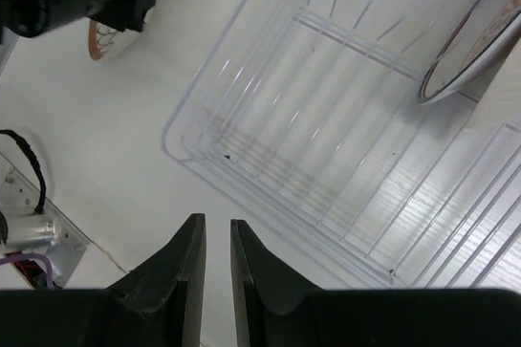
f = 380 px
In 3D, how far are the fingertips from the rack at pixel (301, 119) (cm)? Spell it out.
Thirty-three centimetres
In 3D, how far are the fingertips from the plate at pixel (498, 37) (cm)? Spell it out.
Twenty-two centimetres
